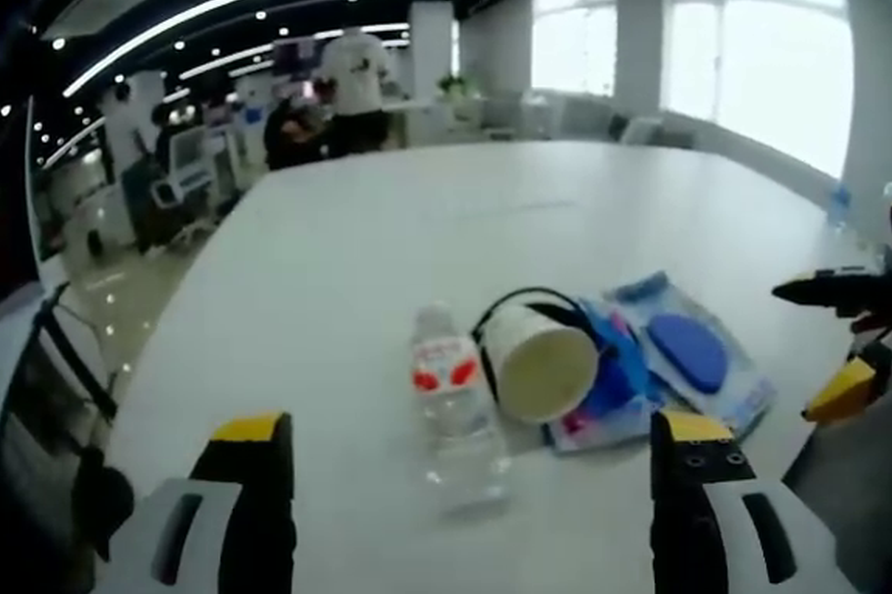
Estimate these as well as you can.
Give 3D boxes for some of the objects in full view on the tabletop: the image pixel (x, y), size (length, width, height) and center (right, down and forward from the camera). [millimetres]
white paper cup: [542, 366], [83, 60, 89], [54, 55, 221] mm

